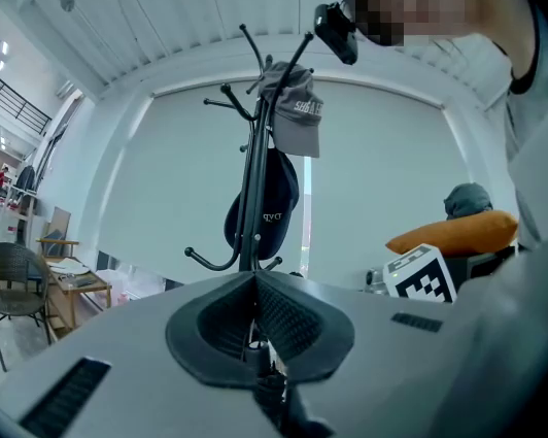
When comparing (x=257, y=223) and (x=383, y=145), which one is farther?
(x=383, y=145)

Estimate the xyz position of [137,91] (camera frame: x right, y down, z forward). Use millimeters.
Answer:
(-1496, -1401, 982)

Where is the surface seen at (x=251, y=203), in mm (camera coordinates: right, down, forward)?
(-43, -30, 298)

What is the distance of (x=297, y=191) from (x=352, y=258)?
73.6cm

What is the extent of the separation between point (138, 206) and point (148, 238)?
297 mm

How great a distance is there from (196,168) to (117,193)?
33.97 inches

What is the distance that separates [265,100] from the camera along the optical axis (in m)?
0.325

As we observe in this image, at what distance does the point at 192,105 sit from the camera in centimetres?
112.1

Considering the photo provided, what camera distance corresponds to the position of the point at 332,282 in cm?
86.8

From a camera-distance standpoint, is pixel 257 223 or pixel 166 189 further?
pixel 166 189

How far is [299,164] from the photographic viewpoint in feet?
3.248

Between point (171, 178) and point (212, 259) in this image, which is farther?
point (171, 178)

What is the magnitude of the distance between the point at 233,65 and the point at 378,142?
1.464 m

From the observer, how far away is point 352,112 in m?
1.046

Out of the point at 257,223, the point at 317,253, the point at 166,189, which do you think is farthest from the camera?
the point at 166,189

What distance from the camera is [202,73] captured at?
1.059 metres

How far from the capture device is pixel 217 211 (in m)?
0.946

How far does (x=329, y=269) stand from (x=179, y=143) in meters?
1.430

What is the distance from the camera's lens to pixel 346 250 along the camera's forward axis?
0.891 metres

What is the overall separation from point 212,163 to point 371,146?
117.3 cm

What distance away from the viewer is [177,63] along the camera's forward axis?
94.8cm

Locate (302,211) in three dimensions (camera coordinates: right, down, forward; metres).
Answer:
(0.172, -0.042, 0.940)

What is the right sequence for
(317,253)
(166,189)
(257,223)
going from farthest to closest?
(166,189), (317,253), (257,223)
